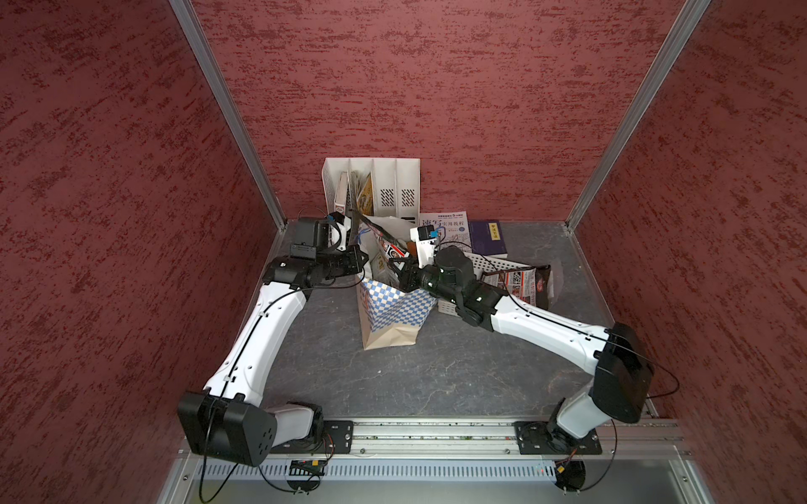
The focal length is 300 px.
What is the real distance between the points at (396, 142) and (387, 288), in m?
0.537
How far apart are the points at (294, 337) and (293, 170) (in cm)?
57.9
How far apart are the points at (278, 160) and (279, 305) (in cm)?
74.9
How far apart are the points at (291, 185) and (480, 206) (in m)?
0.732
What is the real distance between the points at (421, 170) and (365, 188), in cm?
21.3
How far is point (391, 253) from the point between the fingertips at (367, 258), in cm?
7.5
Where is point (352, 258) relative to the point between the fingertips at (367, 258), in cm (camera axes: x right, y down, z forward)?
-1.8, -0.3, -10.5
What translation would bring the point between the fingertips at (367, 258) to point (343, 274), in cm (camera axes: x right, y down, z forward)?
-4.0, 3.3, -9.5
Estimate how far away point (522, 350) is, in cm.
90.3
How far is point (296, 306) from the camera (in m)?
0.507
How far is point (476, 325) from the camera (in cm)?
57.3
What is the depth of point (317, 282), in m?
0.560
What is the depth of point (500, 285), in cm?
98.4
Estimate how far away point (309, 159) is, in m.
1.056
